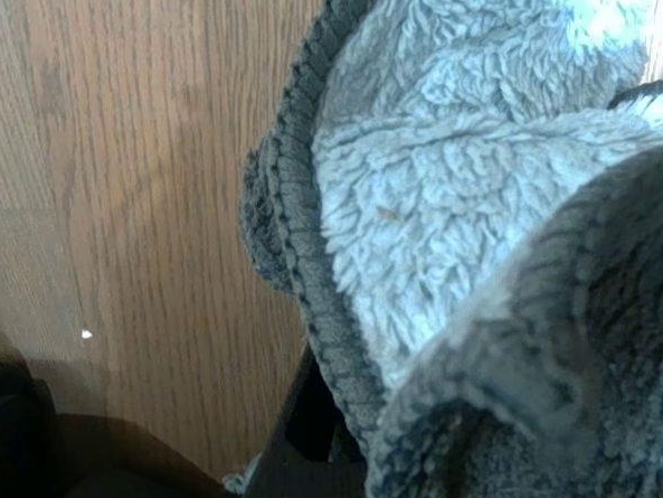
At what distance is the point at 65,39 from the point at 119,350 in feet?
0.744

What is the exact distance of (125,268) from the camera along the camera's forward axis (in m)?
0.541

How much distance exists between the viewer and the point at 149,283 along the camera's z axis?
543 mm

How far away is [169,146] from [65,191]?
0.277ft

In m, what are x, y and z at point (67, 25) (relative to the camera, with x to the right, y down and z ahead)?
(-0.165, -0.140, 0.480)

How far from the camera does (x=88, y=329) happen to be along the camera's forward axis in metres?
0.565

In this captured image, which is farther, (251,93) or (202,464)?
(202,464)

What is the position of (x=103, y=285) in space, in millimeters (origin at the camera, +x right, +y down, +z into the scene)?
(-165, 28, 550)

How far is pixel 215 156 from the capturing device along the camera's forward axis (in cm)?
50.0

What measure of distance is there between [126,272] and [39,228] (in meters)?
0.067

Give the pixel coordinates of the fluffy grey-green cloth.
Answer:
(503, 250)

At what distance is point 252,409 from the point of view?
0.569 meters

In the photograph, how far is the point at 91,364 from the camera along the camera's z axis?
1.891ft

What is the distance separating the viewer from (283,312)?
535mm

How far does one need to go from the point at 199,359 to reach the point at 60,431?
0.139 m

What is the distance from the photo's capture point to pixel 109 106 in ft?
1.631
